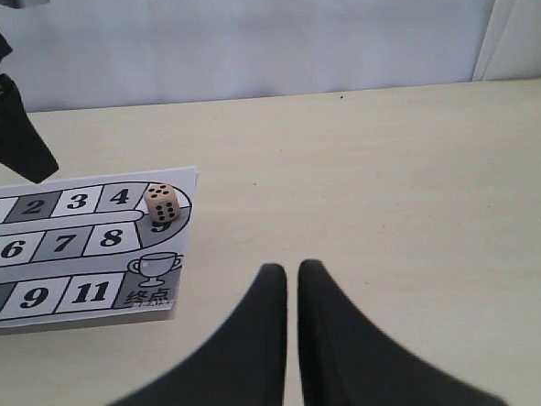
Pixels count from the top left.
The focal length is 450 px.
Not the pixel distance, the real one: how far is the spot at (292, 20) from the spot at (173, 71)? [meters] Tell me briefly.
Close to 0.187 meters.
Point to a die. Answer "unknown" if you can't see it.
(162, 202)
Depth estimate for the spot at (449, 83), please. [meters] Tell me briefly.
About 0.670 meters from the camera.
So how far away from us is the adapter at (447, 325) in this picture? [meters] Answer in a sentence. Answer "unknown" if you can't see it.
unknown
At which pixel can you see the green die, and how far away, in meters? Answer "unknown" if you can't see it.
unknown
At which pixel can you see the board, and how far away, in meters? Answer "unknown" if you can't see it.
(37, 309), 0.368 meters
